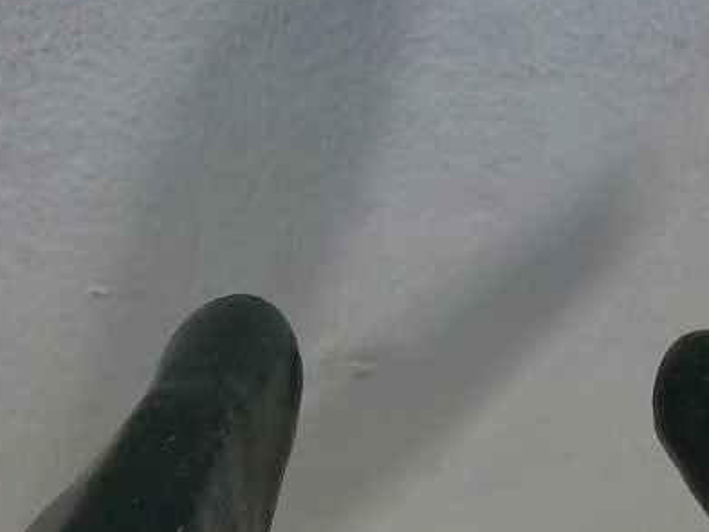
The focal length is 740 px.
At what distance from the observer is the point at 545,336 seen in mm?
271

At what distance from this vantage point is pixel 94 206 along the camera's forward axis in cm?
21.0

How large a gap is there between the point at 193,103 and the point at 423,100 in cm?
6.1

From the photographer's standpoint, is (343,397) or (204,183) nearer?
(204,183)

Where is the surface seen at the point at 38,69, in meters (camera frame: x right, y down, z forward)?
(-0.074, -0.046, 0.187)

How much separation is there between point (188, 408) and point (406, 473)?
0.244 meters

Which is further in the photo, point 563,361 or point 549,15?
point 563,361

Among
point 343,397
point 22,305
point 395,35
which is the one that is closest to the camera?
point 395,35

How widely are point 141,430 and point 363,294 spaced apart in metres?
0.175

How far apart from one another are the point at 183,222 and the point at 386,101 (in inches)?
2.65

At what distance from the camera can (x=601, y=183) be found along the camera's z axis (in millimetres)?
234

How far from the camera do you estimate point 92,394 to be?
0.247 meters

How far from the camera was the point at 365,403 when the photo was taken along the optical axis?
0.275 m

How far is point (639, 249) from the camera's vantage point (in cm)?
25.3

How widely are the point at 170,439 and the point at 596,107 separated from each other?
18.5cm

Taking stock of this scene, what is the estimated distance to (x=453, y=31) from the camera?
7.79 inches

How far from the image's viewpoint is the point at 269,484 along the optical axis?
0.295 ft

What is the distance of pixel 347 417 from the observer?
27.7 cm

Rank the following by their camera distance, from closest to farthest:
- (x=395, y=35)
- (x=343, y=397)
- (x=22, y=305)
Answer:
(x=395, y=35) < (x=22, y=305) < (x=343, y=397)

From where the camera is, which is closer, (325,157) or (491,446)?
(325,157)

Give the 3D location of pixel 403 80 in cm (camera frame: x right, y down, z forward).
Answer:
(1.4, -5.0, 20.3)

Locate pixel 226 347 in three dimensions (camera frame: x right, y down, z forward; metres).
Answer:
(-0.015, 0.010, 0.087)

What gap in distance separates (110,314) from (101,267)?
1.7 centimetres
